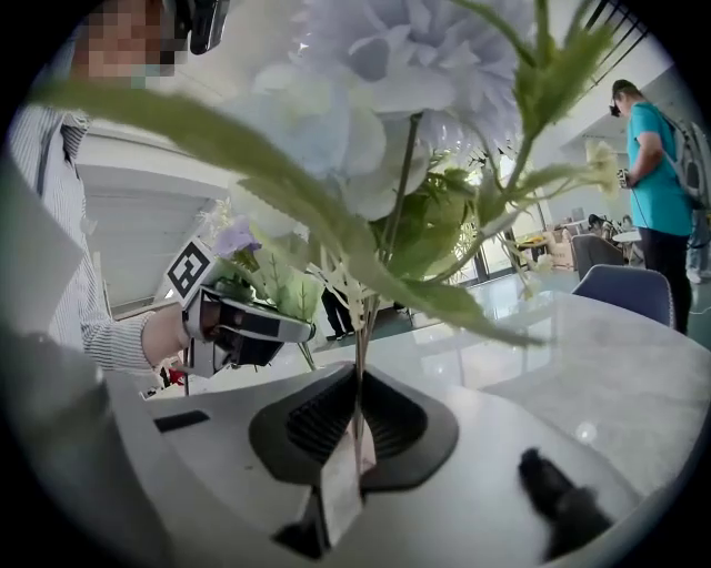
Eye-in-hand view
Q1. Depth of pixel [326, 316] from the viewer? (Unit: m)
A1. 3.33 m

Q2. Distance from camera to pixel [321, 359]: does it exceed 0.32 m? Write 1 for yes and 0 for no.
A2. 1

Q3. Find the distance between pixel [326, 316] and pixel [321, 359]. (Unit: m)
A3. 2.73 m

